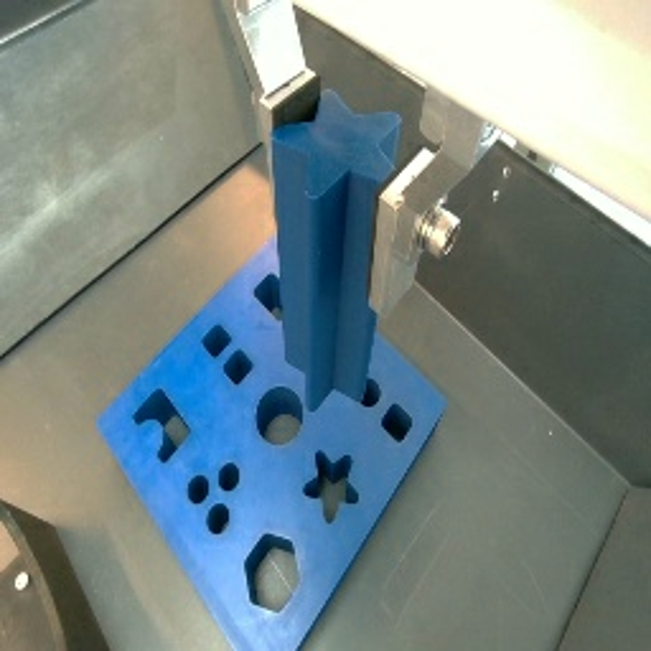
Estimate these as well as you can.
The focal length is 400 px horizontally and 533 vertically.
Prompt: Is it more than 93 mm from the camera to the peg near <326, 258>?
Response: yes

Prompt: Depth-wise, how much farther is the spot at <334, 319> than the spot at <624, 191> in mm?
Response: 88

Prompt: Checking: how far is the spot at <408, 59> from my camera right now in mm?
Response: 87

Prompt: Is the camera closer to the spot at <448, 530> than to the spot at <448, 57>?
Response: no

